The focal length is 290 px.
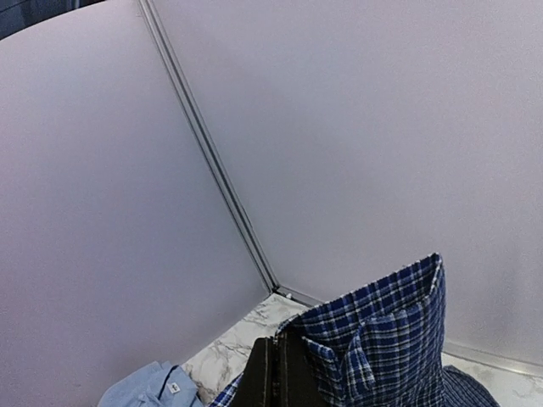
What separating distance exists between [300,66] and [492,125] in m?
0.28

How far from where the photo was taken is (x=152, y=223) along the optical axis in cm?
68.2

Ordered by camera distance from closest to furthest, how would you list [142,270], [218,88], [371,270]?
[371,270]
[218,88]
[142,270]

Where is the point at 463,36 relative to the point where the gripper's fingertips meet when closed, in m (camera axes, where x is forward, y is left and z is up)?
(0.123, -0.202, 0.220)

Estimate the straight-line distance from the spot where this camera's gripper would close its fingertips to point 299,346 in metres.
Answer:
0.01

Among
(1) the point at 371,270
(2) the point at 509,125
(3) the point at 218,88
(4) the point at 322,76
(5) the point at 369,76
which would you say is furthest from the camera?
(3) the point at 218,88

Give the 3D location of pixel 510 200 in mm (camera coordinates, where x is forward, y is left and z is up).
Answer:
(254, -283, 1)

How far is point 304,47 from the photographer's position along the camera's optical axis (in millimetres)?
384

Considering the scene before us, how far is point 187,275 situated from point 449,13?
0.75 metres

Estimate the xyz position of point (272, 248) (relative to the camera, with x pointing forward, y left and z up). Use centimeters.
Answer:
(76.8, -2.2, -12.6)

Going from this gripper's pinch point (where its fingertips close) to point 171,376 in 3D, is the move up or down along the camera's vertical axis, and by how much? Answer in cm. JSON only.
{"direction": "down", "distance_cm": 32.3}

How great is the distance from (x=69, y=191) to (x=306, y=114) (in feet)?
1.76

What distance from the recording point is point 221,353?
639mm

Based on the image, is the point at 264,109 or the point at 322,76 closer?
the point at 322,76

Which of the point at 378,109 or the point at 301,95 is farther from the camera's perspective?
the point at 301,95

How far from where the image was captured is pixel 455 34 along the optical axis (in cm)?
22.3

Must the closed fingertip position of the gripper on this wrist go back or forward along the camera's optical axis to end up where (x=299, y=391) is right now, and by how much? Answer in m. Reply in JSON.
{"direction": "back", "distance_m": 0.032}

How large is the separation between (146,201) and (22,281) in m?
0.37

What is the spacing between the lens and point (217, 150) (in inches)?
29.15

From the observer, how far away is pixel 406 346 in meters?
0.08

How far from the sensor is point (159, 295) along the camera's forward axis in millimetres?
687

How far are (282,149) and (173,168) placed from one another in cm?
31.5

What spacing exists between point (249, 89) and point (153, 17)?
407 mm

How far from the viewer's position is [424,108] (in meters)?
0.30

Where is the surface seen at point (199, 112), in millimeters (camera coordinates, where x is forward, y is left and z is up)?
(718, 167, 229)

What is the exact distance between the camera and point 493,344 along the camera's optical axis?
0.34 meters

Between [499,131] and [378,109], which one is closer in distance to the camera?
[499,131]
